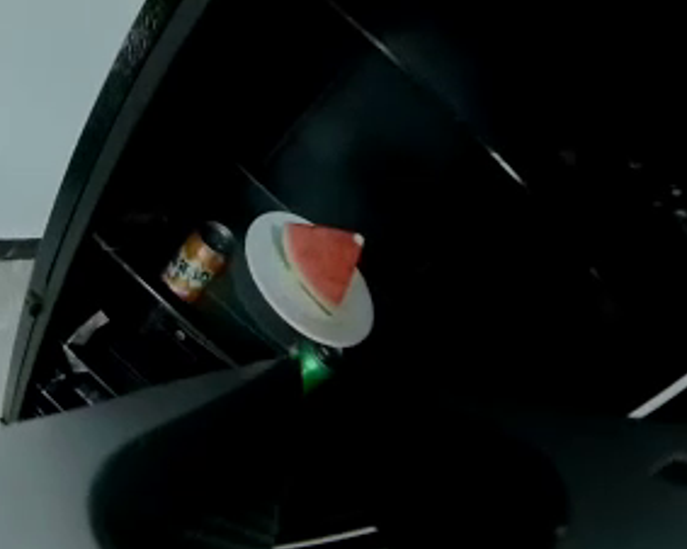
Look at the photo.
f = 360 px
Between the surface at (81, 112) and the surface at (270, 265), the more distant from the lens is the surface at (81, 112).
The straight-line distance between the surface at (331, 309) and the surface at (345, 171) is 0.172 m.
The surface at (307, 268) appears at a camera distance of 0.340 m.
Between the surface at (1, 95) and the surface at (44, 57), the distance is 0.104 m.
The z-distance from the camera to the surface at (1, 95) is 0.406 m.
